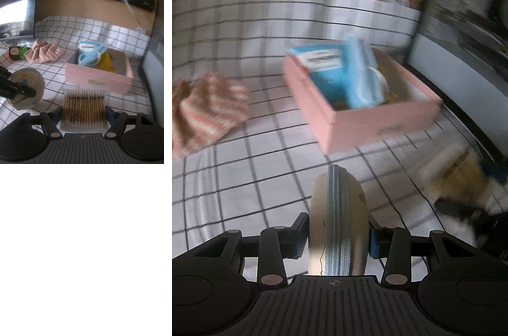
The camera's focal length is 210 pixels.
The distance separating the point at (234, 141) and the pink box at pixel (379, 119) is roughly 19.2 centimetres.
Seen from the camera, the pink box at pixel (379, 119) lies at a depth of 26.3 centimetres.
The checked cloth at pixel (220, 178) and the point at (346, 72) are 22.5 centimetres apart.
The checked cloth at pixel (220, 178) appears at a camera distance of 22.1 centimetres.
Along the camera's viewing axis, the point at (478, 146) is 35.0 centimetres out.
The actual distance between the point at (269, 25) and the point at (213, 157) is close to 26.6 centimetres.
